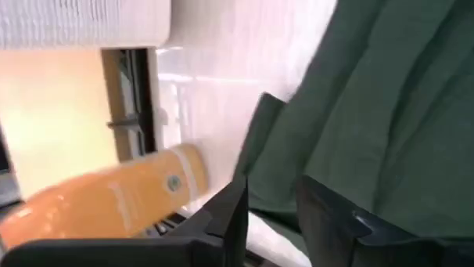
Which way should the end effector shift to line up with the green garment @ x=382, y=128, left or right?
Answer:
right
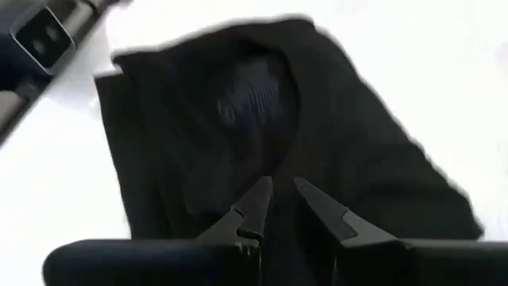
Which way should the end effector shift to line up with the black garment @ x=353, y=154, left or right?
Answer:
right
